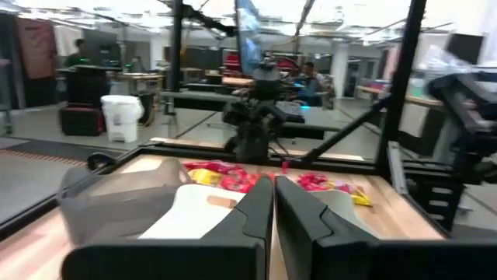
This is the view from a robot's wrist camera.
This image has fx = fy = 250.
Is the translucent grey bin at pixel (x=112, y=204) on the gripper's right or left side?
left

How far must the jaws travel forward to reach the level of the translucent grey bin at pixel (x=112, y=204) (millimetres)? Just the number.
223

